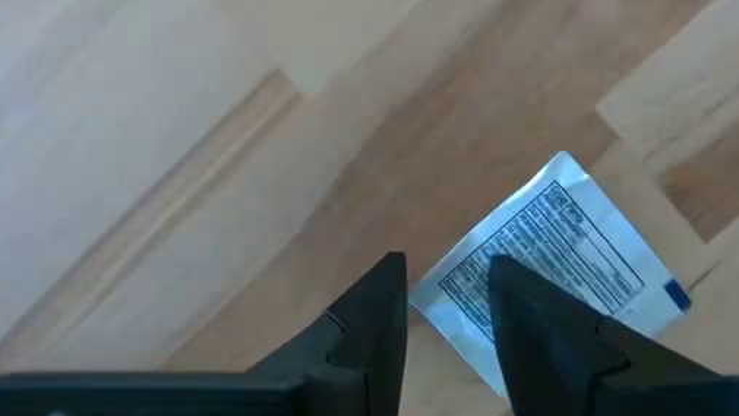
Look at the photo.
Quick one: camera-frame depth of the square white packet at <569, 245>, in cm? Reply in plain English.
Estimated at 12.0 centimetres.
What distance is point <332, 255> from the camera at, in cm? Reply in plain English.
Estimated at 13.4 centimetres.
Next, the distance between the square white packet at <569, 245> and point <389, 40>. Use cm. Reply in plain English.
Estimated: 7.1 centimetres.
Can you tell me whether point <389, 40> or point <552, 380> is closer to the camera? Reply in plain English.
Point <552, 380> is closer to the camera.
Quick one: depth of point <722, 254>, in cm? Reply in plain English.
Close to 12.6 centimetres.
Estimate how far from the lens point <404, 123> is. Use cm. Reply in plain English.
Depth: 12.6 centimetres.
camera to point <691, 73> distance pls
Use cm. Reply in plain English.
It's about 11.8 centimetres away.
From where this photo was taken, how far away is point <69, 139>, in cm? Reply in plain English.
13.3 centimetres or so.
